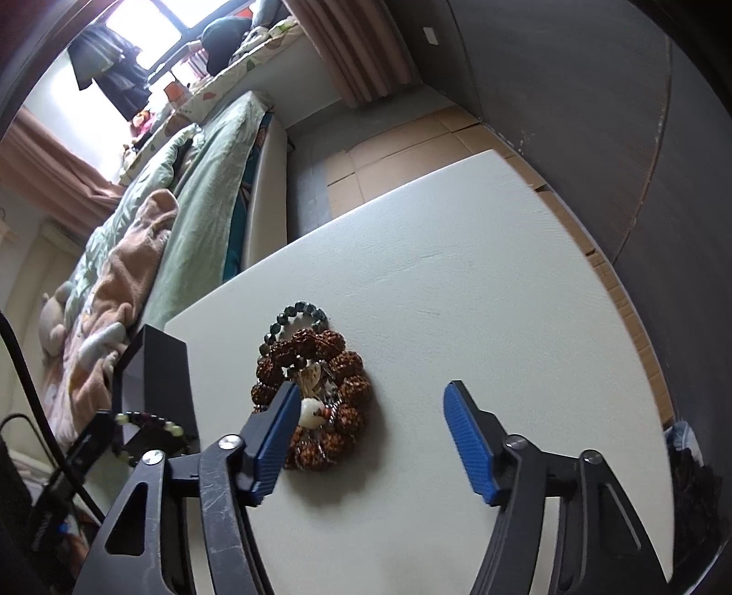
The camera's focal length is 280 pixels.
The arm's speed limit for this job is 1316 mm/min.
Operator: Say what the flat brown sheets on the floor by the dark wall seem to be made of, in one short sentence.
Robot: They seem to be made of cardboard.
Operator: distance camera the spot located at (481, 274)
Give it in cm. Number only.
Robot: 16.2
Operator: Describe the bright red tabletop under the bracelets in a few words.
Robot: The tabletop is white, not red.
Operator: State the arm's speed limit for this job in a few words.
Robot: 1316 mm/min
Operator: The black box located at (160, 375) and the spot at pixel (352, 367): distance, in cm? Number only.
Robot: 19.4
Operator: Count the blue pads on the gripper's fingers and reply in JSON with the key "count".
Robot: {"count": 2}
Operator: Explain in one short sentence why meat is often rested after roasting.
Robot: Resting helps the meat keep more of its juices when it is cut.
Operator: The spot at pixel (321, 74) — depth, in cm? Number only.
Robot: 107.5
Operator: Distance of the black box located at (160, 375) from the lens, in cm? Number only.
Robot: 20.7
